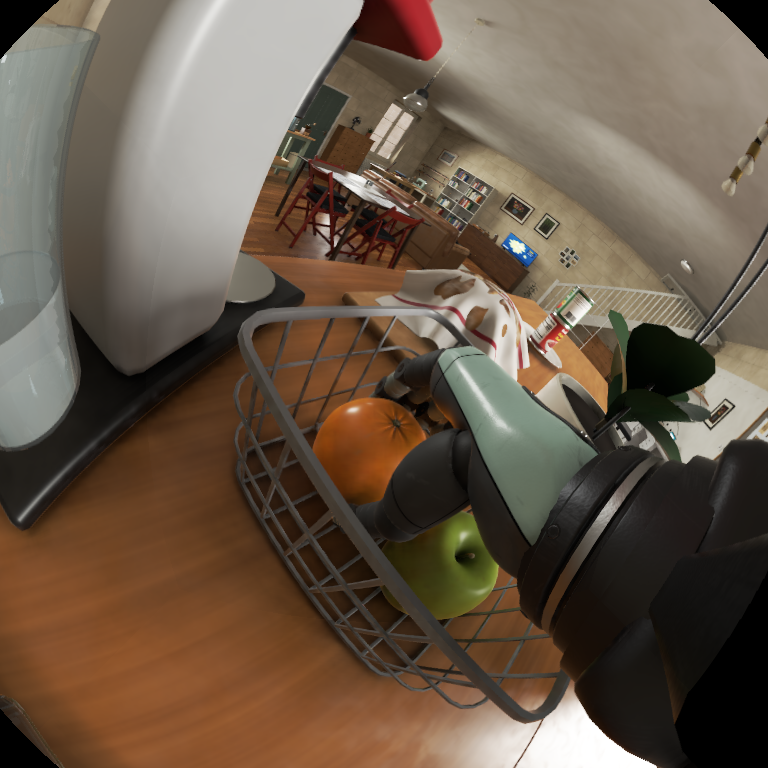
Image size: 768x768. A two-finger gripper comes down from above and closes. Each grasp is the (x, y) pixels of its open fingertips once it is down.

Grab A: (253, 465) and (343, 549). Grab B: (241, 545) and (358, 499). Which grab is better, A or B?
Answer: B

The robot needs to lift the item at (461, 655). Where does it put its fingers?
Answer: [[243, 534], [342, 486]]

